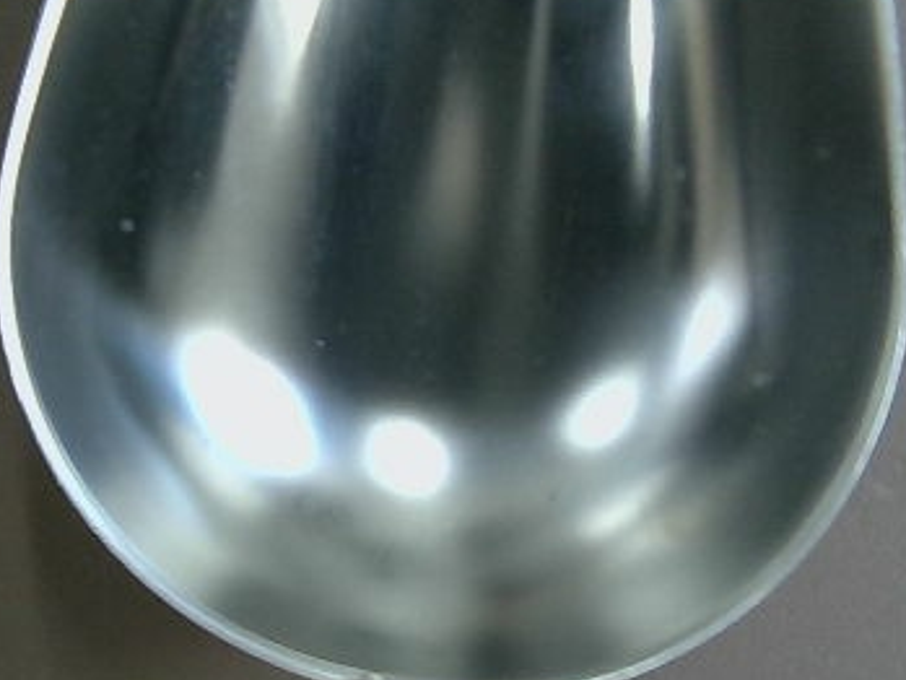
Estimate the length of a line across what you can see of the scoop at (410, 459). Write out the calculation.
True size ≈ 8.4 cm
Endpoints: (50, 459), (863, 459)
Apparent size = 863 − 50 = 813 px
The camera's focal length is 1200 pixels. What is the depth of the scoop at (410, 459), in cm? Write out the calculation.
Depth = focal length × true size / apparent size = 1200 × 8.4 / 813 = 12.4 cm
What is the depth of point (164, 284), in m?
0.130
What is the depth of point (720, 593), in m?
0.126
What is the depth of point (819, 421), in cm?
12.7
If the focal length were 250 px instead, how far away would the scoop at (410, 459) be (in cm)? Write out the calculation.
Depth = focal length × true size / apparent size = 250 × 8.4 / 813 = 2.6 cm
